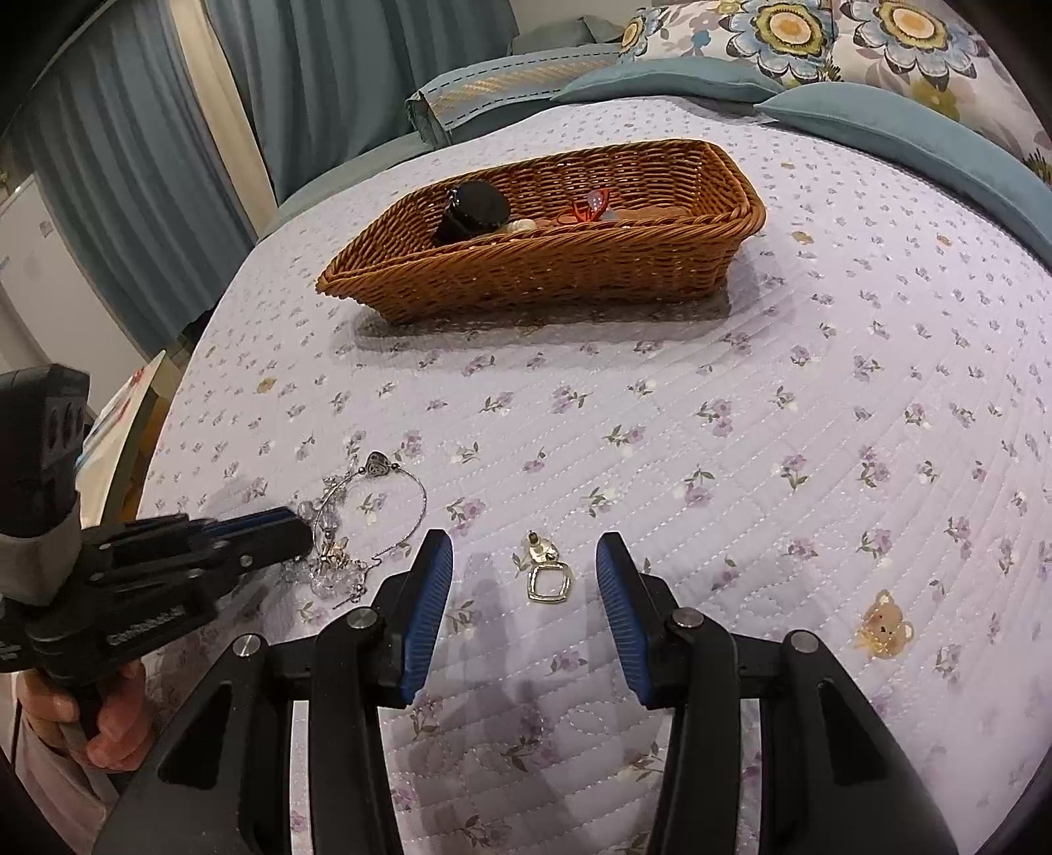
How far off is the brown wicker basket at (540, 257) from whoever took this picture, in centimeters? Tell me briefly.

From the lens, the brown wicker basket at (540, 257) is about 19.5 centimeters away.

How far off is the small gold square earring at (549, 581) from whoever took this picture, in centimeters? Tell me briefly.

From the lens, the small gold square earring at (549, 581) is about 13.3 centimeters away.

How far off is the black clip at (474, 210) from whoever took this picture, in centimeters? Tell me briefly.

From the lens, the black clip at (474, 210) is about 24.3 centimeters away.

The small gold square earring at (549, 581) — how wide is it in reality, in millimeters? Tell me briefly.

The width across the small gold square earring at (549, 581) works out to 14 millimeters.

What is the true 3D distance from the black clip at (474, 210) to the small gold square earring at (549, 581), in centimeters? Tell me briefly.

Straight-line distance, the black clip at (474, 210) to the small gold square earring at (549, 581): 23.6 centimeters.

